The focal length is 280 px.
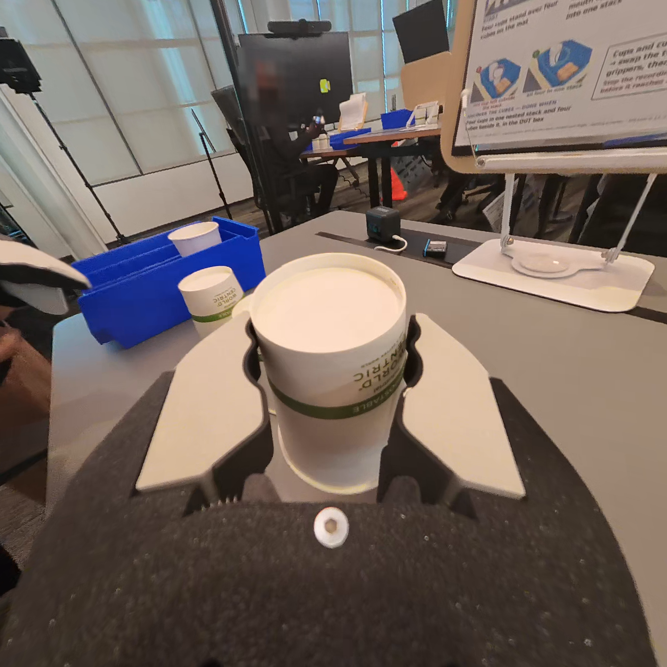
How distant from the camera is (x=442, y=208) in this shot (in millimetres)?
2613

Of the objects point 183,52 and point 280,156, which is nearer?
point 280,156

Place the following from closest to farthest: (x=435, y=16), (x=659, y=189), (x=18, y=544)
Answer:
1. (x=659, y=189)
2. (x=18, y=544)
3. (x=435, y=16)

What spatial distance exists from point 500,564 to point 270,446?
5.4 centimetres

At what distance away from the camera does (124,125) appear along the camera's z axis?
12.423 feet

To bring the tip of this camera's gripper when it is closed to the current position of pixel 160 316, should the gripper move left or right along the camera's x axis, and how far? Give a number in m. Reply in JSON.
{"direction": "left", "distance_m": 0.277}

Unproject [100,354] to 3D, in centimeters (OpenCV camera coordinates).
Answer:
(-36.8, 3.4, 44.2)

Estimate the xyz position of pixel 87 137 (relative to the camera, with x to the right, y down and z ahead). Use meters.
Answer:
(-3.172, -2.523, 3.607)

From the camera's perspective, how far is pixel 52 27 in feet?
10.28

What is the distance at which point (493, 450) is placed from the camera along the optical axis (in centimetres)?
6.7

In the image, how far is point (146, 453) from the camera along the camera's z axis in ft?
0.21

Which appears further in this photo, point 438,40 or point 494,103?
point 438,40

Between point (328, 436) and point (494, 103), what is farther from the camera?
point (494, 103)

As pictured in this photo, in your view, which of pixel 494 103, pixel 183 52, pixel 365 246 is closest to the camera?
pixel 494 103

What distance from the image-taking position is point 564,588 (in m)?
0.05

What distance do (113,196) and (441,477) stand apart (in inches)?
209.61

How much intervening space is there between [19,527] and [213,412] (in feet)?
5.24

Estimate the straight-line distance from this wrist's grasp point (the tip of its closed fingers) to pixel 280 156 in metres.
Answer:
2.61

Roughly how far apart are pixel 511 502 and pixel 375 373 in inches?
2.20

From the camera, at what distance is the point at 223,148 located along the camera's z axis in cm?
462.4

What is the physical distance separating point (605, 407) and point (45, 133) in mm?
5296

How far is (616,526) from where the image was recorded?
0.594 feet

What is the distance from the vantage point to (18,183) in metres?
3.17

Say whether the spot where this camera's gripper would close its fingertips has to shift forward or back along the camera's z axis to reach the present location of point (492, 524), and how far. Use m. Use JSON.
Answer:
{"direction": "back", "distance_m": 0.090}

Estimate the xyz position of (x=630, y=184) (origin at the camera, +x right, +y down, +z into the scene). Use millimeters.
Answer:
(899, -451, 847)

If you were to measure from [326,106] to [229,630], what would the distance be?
5203 mm

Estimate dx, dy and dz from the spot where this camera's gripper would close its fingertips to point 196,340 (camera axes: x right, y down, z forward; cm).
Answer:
(-21.1, 2.0, 28.8)
